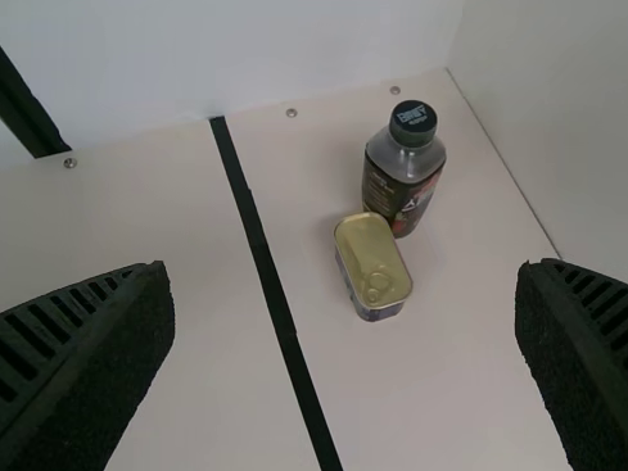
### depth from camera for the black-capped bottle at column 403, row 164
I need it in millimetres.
approx. 448 millimetres

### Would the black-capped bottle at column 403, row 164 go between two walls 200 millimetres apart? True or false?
true

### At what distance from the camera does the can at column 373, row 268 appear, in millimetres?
approx. 487 millimetres

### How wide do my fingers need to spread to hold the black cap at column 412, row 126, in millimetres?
approx. 39 millimetres

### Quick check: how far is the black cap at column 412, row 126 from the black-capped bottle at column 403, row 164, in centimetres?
approx. 3.8 centimetres

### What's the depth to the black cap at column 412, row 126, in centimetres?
approx. 42.3 centimetres

